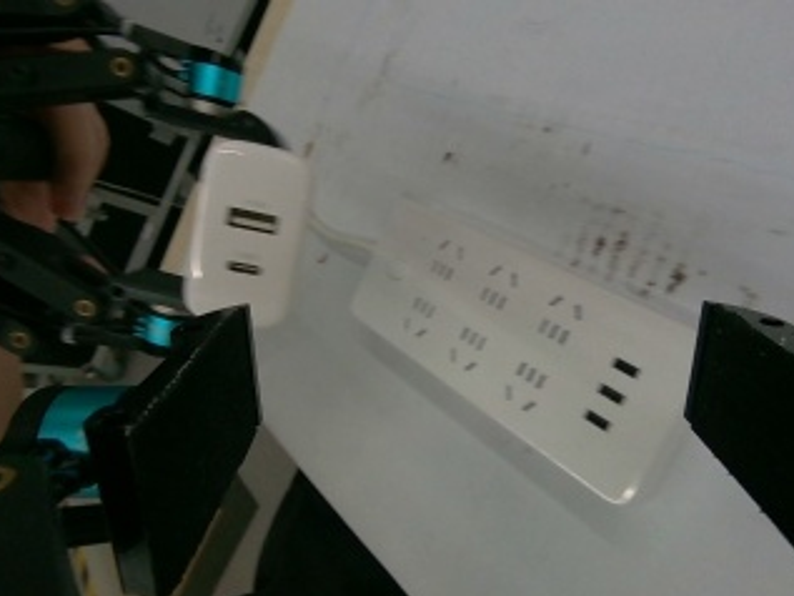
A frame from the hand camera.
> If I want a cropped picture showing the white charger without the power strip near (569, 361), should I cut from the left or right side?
right
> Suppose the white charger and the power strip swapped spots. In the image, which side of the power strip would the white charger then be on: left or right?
right
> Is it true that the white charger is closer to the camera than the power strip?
yes
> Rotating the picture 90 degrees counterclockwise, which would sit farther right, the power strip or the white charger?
the power strip
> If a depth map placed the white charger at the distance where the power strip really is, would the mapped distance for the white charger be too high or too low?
too high
